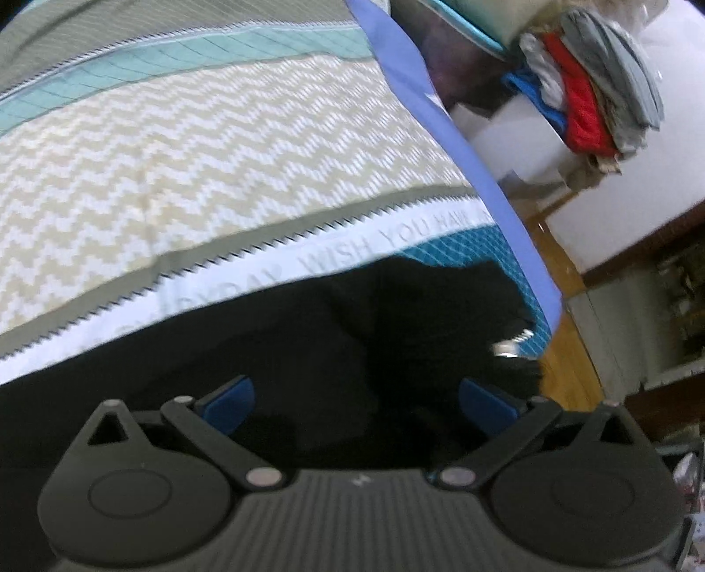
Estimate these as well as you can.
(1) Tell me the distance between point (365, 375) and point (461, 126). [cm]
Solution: Looks like 53.2 cm.
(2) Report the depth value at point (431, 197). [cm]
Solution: I'd say 33.9 cm.
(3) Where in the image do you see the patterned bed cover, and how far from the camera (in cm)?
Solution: (220, 154), 26.6 cm
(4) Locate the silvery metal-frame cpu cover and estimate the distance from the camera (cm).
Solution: I can't find the silvery metal-frame cpu cover in this picture.
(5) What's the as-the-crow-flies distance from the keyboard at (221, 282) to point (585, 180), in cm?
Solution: This photo doesn't show any keyboard.
